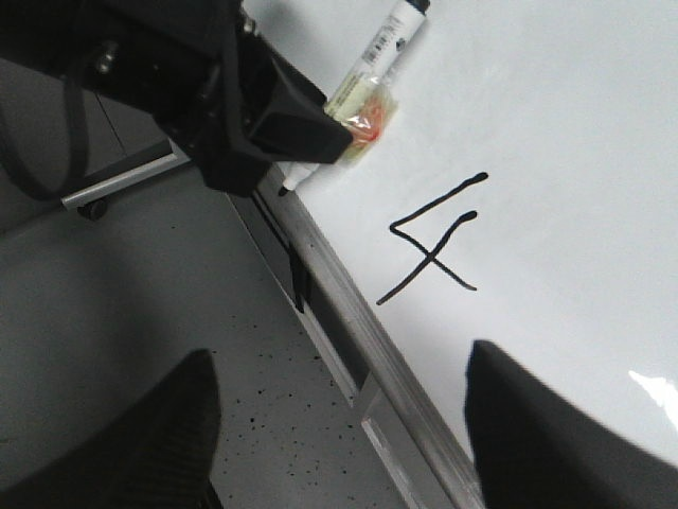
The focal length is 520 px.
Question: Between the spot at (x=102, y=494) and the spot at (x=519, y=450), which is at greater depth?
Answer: The spot at (x=519, y=450).

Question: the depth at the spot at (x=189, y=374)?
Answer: Approx. 97 mm.

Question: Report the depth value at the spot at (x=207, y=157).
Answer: Approx. 191 mm.

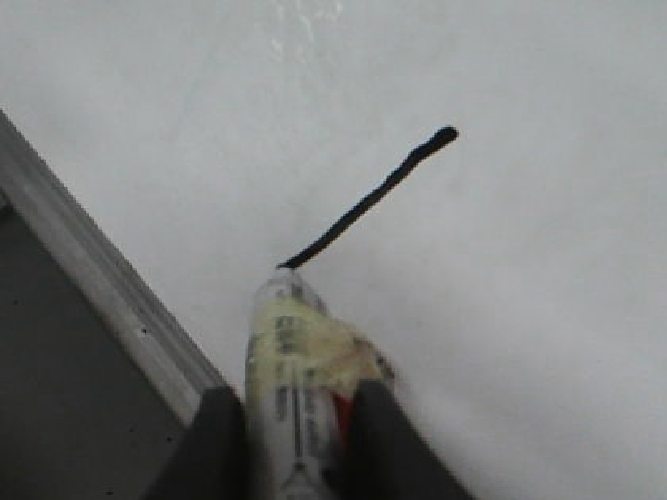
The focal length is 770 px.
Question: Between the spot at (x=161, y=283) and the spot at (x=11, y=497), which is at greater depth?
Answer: The spot at (x=11, y=497).

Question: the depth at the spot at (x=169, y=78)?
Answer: Approx. 220 mm.

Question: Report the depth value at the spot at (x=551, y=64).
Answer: Approx. 166 mm.

